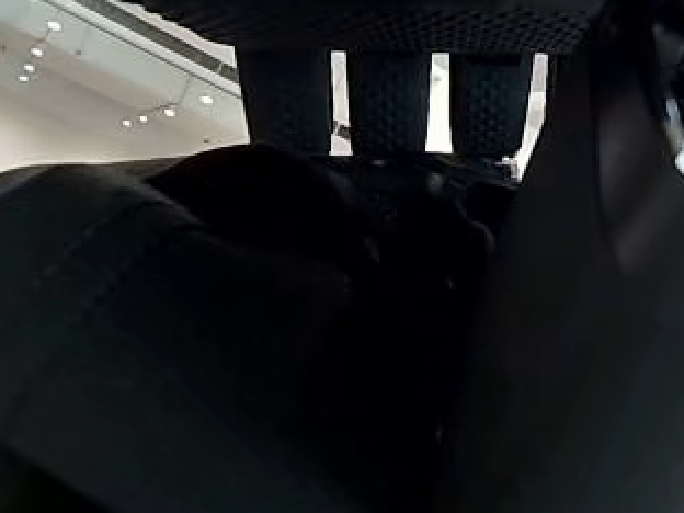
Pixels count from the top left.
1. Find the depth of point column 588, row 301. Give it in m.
0.07 m, roughly.
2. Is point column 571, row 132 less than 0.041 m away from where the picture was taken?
No
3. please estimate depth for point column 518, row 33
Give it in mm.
Roughly 119 mm from the viewpoint.
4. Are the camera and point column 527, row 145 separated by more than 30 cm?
No
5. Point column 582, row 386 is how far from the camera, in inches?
It's 3 in away.
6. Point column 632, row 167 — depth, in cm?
Around 7 cm.
